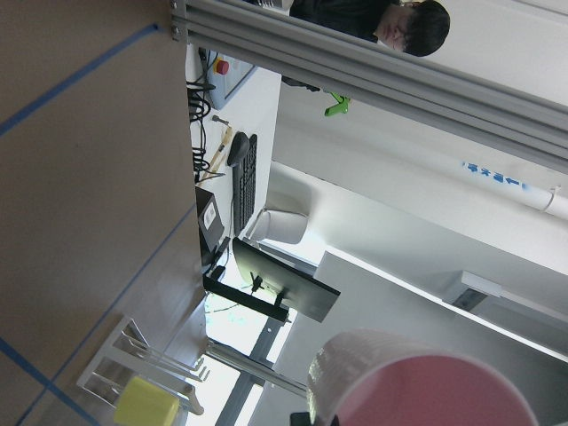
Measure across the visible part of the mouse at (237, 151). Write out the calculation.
Actual span ~ 10.3 cm
Endpoints: (233, 166), (244, 133)
Span in the image = sqrt((244 - 233)**2 + (166 - 133)**2) = 35 px
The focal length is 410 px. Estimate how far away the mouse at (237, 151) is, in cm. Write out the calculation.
Depth = focal length * actual span / span in the image = 410 * 10.3 / 35 = 120.7 cm
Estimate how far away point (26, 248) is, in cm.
44.3
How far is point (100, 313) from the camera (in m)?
0.651
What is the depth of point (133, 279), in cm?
70.9
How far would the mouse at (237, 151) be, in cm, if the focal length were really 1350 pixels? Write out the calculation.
Depth = focal length * actual span / span in the image = 1350 * 10.3 / 35 = 397.3 cm
